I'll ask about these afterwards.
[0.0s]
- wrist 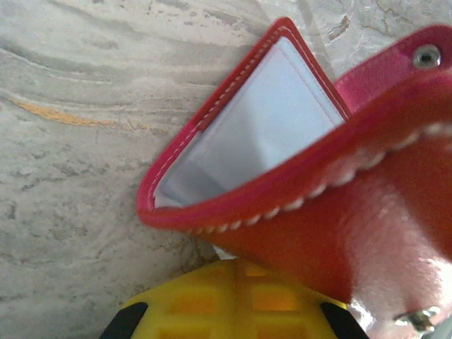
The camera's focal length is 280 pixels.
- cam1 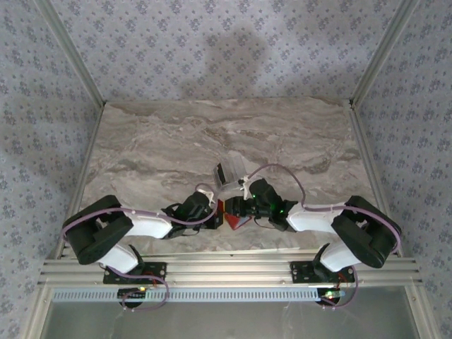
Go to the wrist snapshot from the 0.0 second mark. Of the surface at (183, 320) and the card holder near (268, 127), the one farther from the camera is the card holder near (268, 127).
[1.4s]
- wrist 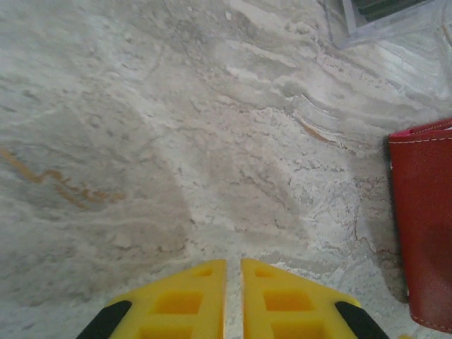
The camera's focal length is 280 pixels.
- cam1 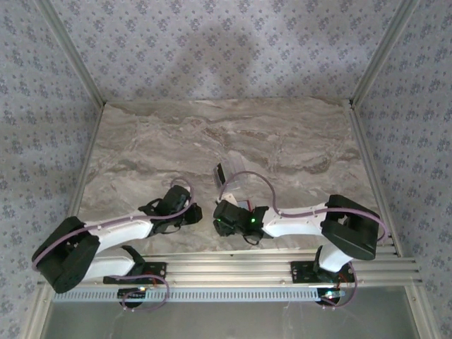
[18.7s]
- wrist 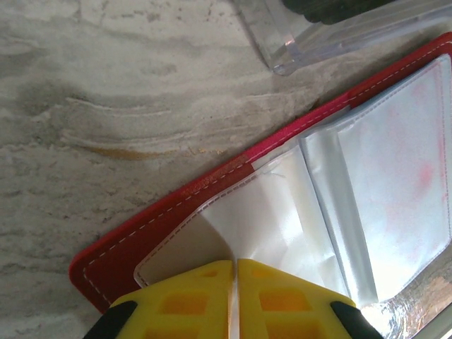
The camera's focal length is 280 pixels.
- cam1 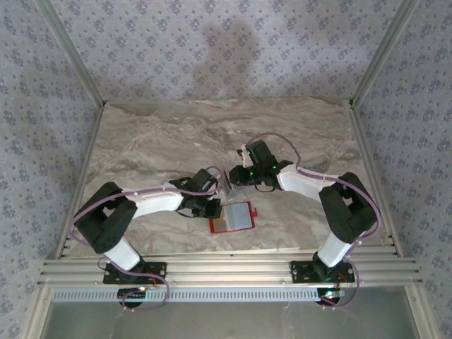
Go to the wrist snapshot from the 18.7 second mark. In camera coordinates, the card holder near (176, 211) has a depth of 81 millimeters.
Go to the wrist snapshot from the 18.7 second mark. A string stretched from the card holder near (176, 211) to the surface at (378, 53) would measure 91 millimeters.
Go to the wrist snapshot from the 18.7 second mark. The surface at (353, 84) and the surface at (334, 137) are 25 millimeters apart.
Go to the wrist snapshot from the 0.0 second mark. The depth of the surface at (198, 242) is 90 millimeters.
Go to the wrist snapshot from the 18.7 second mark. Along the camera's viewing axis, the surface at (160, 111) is 73 millimeters out.
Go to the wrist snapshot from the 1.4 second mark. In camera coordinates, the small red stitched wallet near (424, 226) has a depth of 136 millimeters.
